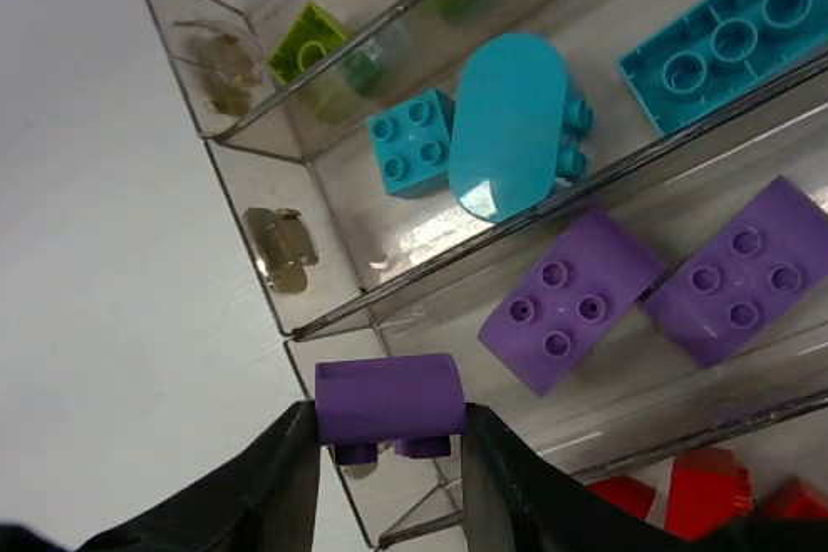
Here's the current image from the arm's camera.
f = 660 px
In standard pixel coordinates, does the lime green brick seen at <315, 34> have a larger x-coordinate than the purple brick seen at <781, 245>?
no
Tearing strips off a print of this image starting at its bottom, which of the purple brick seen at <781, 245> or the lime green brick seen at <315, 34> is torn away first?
the purple brick
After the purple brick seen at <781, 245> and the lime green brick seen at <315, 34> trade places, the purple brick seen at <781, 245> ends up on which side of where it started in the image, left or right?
left
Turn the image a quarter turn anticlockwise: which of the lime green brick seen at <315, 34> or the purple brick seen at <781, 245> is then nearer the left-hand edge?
the lime green brick
